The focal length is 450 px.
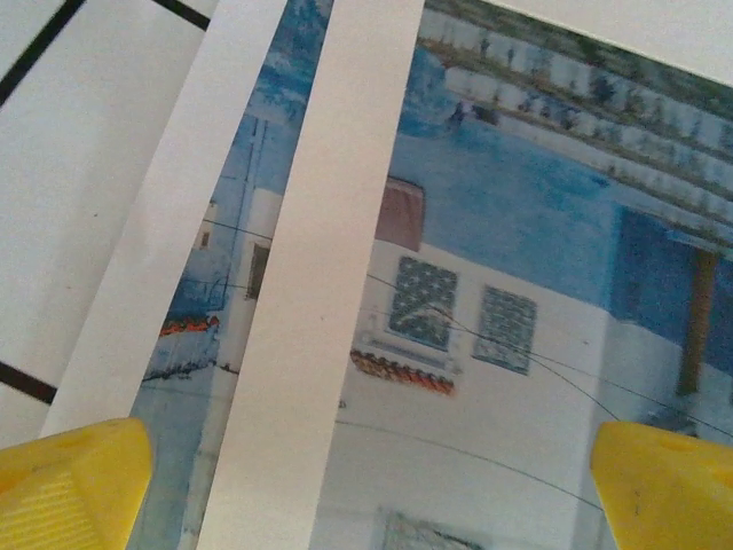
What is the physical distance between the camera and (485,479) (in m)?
0.118

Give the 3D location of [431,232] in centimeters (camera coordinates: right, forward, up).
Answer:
(1.8, 12.5, 1.3)

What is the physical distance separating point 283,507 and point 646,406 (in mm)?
104

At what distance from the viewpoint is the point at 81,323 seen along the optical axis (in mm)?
106

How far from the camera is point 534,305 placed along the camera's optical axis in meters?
0.127

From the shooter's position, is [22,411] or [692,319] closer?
[22,411]

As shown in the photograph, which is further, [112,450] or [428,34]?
[428,34]

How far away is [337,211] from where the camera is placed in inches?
4.74

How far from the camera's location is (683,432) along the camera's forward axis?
130 millimetres

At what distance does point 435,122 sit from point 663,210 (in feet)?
0.252

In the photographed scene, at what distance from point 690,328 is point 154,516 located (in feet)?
0.509

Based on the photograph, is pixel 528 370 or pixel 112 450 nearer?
pixel 112 450

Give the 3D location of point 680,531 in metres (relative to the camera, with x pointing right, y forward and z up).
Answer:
(0.049, 0.070, -0.039)

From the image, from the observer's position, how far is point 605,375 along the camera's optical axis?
0.421 ft

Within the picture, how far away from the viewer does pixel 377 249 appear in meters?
0.121

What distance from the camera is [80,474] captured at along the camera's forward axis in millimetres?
73

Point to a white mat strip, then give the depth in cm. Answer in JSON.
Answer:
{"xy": [308, 321], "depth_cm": 11.5}
